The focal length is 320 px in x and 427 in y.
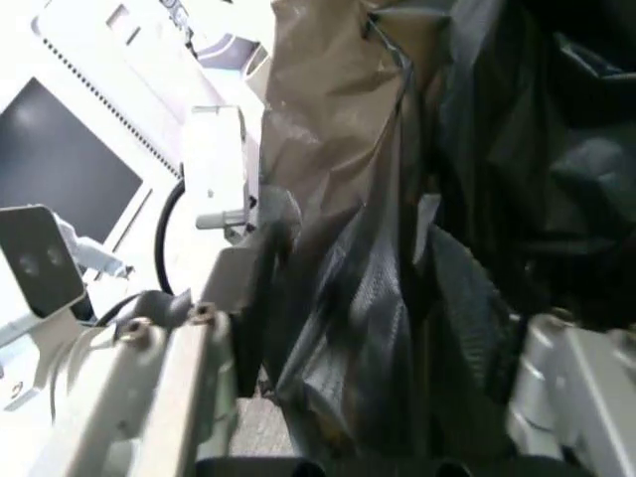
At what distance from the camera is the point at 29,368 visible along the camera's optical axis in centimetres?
15.6

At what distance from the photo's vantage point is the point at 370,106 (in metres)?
0.14

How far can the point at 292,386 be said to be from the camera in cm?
12.2

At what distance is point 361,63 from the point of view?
14.0 centimetres

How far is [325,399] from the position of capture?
11.7 cm

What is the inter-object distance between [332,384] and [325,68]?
9.8 cm

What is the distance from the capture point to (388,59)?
0.14m

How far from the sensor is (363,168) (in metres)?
0.13

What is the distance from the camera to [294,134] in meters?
0.14

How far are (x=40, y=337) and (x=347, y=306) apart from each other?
0.510 feet

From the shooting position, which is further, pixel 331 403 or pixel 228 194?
pixel 228 194

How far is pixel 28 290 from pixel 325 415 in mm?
154

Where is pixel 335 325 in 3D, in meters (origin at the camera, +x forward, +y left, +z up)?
(0.126, -0.008, -0.025)

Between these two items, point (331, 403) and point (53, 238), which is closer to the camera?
point (331, 403)

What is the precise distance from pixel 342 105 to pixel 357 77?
0.01m

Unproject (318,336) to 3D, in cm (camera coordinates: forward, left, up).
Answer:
(12.6, -0.2, -2.8)

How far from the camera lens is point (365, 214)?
0.418 feet

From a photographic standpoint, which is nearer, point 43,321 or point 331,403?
point 331,403

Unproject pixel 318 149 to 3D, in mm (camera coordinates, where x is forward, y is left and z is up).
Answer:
(139, -2, 29)

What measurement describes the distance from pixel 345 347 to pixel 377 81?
84 millimetres

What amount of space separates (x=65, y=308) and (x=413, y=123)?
19.1 centimetres
